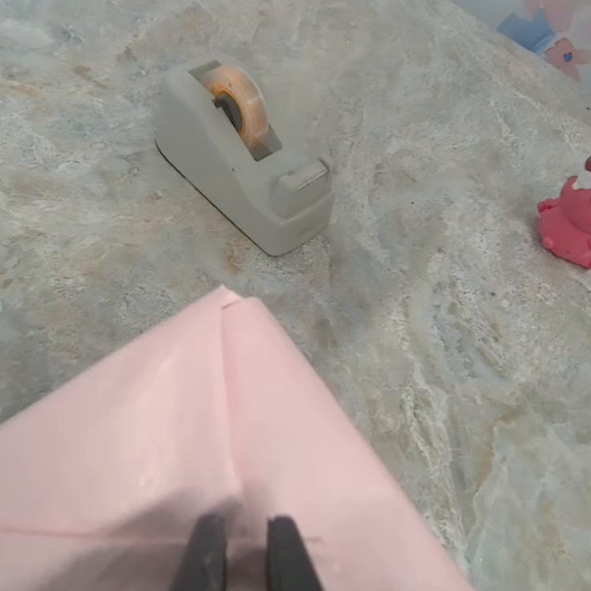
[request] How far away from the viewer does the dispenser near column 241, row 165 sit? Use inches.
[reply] 11.8 inches.
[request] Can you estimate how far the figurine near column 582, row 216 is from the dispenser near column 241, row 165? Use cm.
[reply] 20.1 centimetres.
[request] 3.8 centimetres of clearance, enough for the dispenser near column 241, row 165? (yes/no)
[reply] No.
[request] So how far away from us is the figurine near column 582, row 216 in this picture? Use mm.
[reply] 317 millimetres.
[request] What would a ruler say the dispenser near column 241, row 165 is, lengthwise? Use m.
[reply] 0.123 metres.
